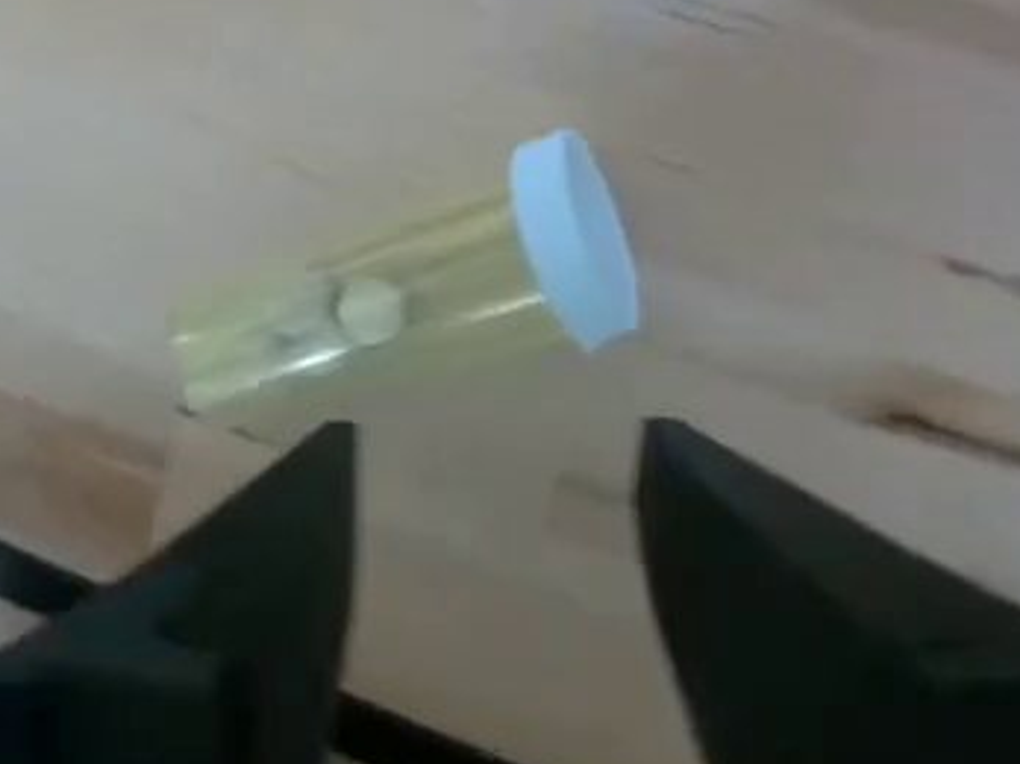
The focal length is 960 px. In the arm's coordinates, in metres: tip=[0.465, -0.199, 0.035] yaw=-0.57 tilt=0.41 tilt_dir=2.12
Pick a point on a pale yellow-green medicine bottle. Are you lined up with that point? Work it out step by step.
Pale yellow-green medicine bottle: pixel (495, 280)
Spot straight below the gripper: (562, 384)
Offset right in the image ≈ -0.010 m
Offset up in the image ≈ 0.015 m
Image right, in the arm's axes = (cos(yaw), sin(yaw)) = (cos(-0.57), sin(-0.57)) = (0.842, -0.540)
Image up, in the arm's axes = (-sin(yaw), cos(yaw)) = (0.540, 0.842)
Move = offset right × image right + offset up × image up = -0.010 × (0.842, -0.540) + 0.015 × (0.540, 0.842) = (0.000, 0.018) m
Goal = tip + move = (0.465, -0.199) + (0.000, 0.018) = (0.465, -0.181) m
Distance to move = √(0.000² + 0.018²) = 0.018 m
Lined up (within 0.02 m)? 0.018 < 0.02, so yes
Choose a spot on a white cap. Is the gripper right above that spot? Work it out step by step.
White cap: pixel (571, 236)
Spot straight below the gripper: (562, 384)
Offset right in the image ≈ 0.005 m
Offset up in the image ≈ 0.024 m
Image right, in the arm's axes = (cos(yaw), sin(yaw)) = (cos(-0.57), sin(-0.57)) = (0.842, -0.540)
Image up, in the arm's axes = (-sin(yaw), cos(yaw)) = (0.540, 0.842)
Move = offset right × image right + offset up × image up = 0.005 × (0.842, -0.540) + 0.024 × (0.540, 0.842) = (0.017, 0.018) m
Goal = tip + move = (0.465, -0.199) + (0.017, 0.018) = (0.482, -0.181) m
Distance to move = √(0.017² + 0.018²) = 0.025 m
Lined up (within 0.02 m)? 0.025 ≥ 0.02, so no
